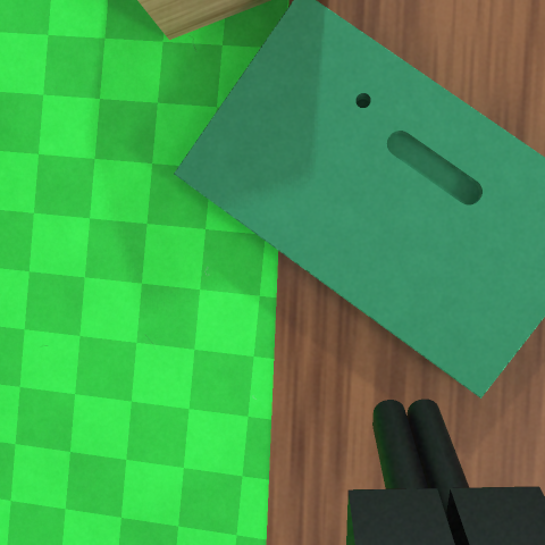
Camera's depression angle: 82 deg
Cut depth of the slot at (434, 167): 0.5 centimeters
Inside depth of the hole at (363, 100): 0.9 centimeters
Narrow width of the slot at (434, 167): 1.1 centimeters
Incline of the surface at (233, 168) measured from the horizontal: 0 deg
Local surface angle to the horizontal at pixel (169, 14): 90 deg
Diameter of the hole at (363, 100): 0.6 centimeters
